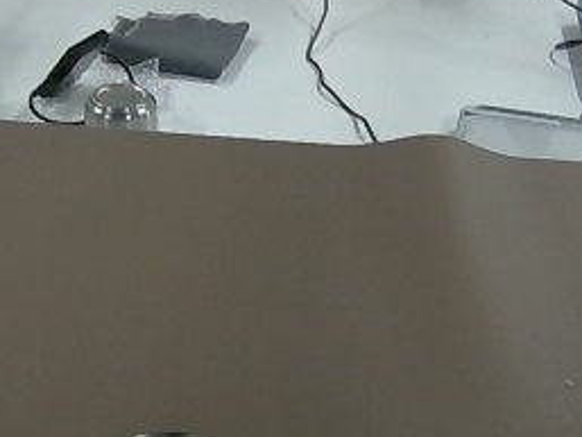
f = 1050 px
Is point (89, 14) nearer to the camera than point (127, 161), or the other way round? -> point (127, 161)
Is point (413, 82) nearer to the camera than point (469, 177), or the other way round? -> point (469, 177)
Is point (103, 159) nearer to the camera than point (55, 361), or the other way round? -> point (55, 361)
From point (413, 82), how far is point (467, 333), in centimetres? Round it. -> about 52 centimeters
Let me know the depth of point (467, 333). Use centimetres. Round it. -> about 51 centimeters
